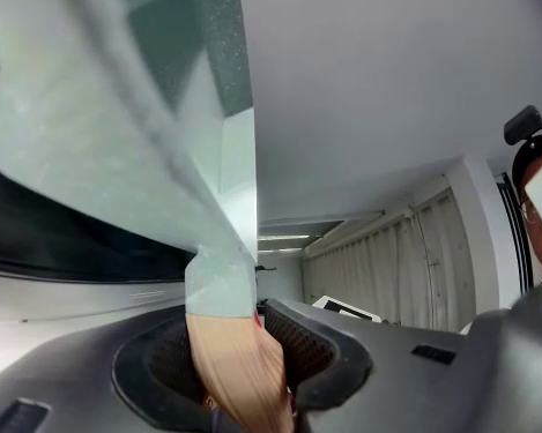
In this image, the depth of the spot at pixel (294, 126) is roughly 688 mm.
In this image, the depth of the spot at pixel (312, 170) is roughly 1030 mm.
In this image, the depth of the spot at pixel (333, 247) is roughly 3593 mm.
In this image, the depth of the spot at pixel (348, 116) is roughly 660 mm.
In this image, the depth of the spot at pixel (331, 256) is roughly 3969 mm.
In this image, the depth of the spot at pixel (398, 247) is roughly 2079 mm.
